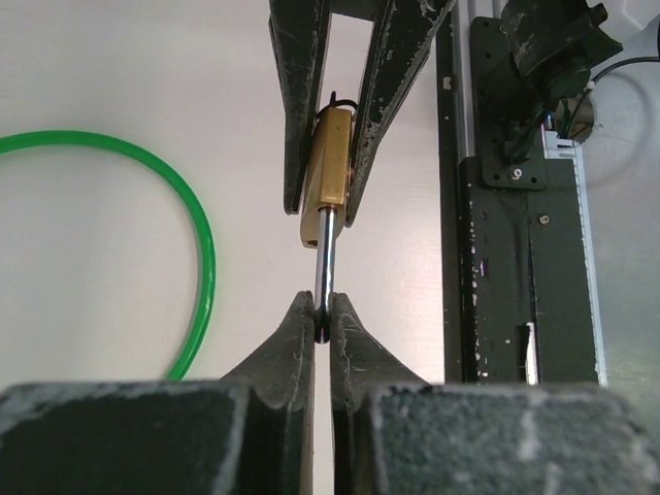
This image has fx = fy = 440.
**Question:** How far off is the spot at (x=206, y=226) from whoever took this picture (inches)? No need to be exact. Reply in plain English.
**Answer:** From the viewpoint of this photo, the spot at (x=206, y=226) is 16 in away.

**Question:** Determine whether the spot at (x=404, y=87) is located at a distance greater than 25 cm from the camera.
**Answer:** No.

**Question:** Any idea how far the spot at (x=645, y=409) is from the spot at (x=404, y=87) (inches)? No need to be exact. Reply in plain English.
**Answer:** From the spot at (x=645, y=409) to the spot at (x=404, y=87) it is 17 in.

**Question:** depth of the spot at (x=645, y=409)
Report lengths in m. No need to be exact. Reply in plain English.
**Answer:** In this image, the depth of the spot at (x=645, y=409) is roughly 0.41 m.

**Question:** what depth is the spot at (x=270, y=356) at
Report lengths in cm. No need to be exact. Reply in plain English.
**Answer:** The spot at (x=270, y=356) has a depth from the camera of 9 cm.

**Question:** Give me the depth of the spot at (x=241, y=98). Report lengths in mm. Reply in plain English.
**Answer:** From where the picture was taken, the spot at (x=241, y=98) is about 441 mm away.

